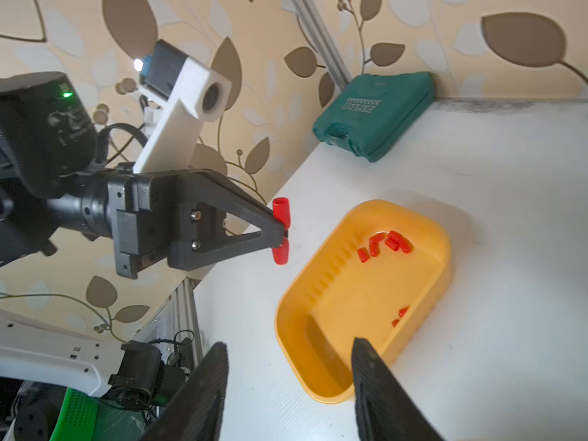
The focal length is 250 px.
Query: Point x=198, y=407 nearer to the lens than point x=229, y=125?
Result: Yes.
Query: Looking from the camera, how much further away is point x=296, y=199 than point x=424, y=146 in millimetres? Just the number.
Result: 162
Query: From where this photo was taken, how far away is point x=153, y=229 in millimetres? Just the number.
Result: 170
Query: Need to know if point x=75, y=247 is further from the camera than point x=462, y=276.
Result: Yes.
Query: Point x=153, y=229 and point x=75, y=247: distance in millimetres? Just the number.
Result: 632
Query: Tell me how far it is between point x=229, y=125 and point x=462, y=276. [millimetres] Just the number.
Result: 587
